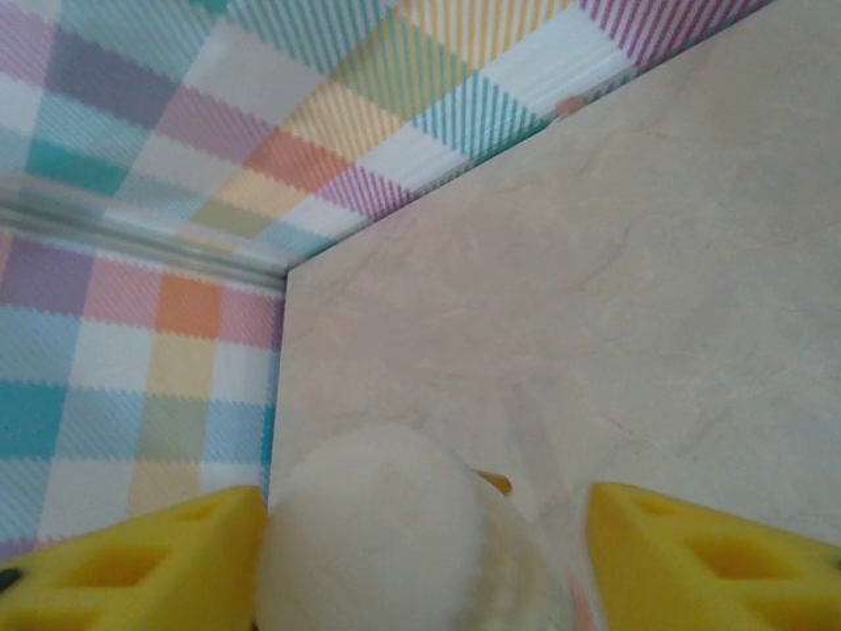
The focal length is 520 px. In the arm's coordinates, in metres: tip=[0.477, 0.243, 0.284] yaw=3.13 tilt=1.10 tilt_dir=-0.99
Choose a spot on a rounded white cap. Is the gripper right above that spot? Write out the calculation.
Rounded white cap: pixel (376, 526)
Spot straight below the gripper: (422, 512)
Offset right in the picture: about 0.005 m (measured in the arm's xy plane; from this camera angle, the point appears left of the landing spot)
Offset up in the picture: about -0.003 m
Picture right, in the arm's axes = (cos(yaw), sin(yaw)) = (cos(3.13), sin(3.13)) = (-1.000, 0.012)
Picture up, in the arm's axes = (-sin(yaw), cos(yaw)) = (-0.012, -1.000)
Move = offset right * picture right + offset up * picture up = 0.005 * (-1.000, 0.012) + (-0.003) * (-0.012, -1.000) = (-0.005, 0.003) m
Goal = tip + move = (0.477, 0.243) + (-0.005, 0.003) = (0.472, 0.246) m
Length of the move = sqrt((-0.005)^2 + 0.003^2) = 0.006 m
Lined up (within 0.02 m)? 0.006 < 0.02, so yes
